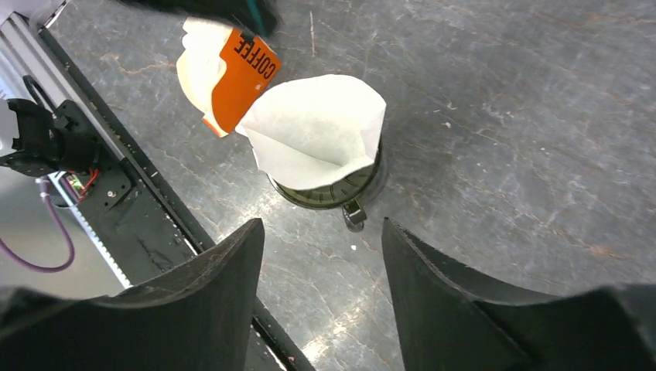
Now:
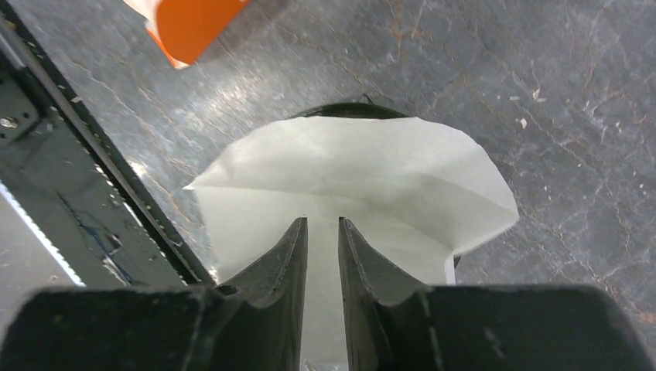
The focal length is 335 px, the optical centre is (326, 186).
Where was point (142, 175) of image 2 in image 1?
[198, 215]
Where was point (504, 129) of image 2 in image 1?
[437, 131]
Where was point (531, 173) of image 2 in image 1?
[465, 156]
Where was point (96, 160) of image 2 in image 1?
[166, 211]
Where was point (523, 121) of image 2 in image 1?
[447, 124]
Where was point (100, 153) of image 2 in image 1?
[167, 207]
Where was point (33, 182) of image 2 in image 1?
[121, 235]
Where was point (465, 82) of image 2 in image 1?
[402, 108]
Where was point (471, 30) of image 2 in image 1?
[397, 78]
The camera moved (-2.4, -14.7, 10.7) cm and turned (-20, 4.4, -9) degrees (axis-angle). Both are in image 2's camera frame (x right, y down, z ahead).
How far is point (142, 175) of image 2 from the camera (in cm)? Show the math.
Same point in image 1: (198, 215)
Lens distortion: small
With the camera's turn undone = (198, 215) rotated by (20, -4.4, 9) degrees = (168, 71)
Disparity in y = 71 - 175 = -104 px
Pixels from centre = 71 - 186 = -115 px
Depth = (focal length · move down - pixels from centre · move ahead) / disparity = (335 · (-14.7) - (-115) · 10.7) / (-104) = (-4924.5 - (-1230.5)) / (-104) = -3694 / (-104) = 35.5 cm
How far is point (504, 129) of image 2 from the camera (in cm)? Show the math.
Same point in image 1: (437, 131)
Lens distortion: small
With the camera's turn undone = (437, 131) rotated by (20, -4.4, 9) degrees = (438, 21)
Disparity in y = 21 - 129 = -108 px
Pixels from centre = 21 - 186 = -165 px
Depth = (focal length · move down - pixels from centre · move ahead) / disparity = (335 · (-14.7) - (-165) · 10.7) / (-108) = (-4924.5 - (-1765.5)) / (-108) = -3159 / (-108) = 29.2 cm
